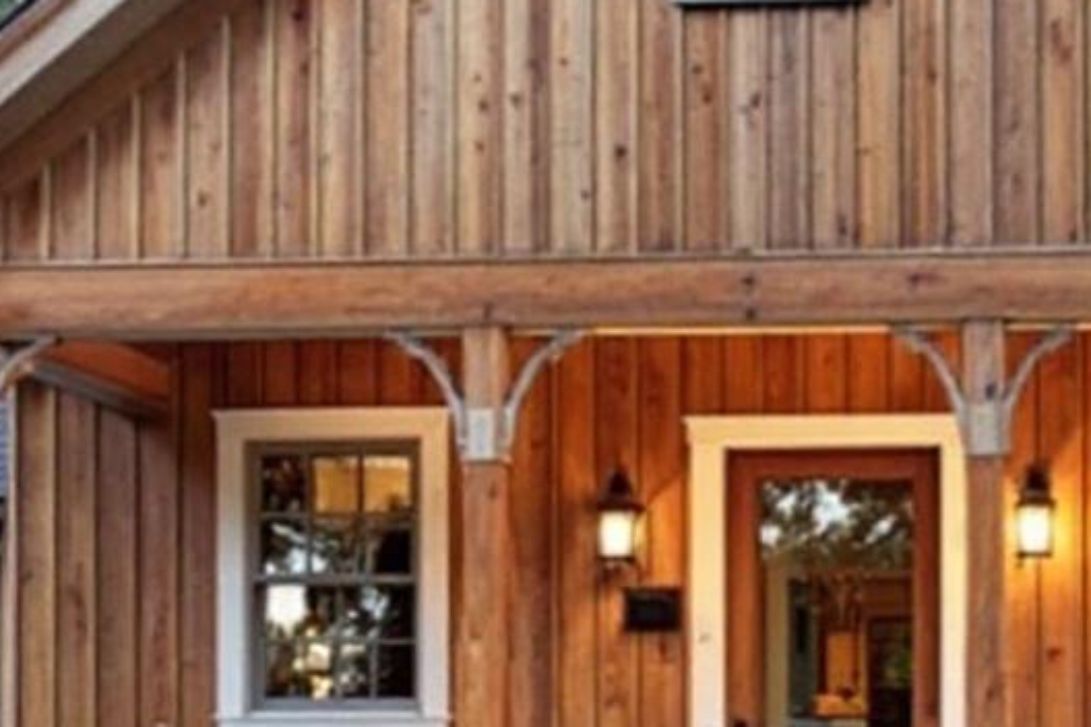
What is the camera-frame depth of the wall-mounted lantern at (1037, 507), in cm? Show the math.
Edges: (1036, 464), (1032, 563)
Actual size across the line of sight ≈ 39.2 cm
Size in the image = √((1036 - 1032)² + (563 - 464)²) = 99 px
Focal length ≈ 2480 px
Depth = focal length · actual size / size in the image = 2480 · 39.2 / 99 = 982.0 cm
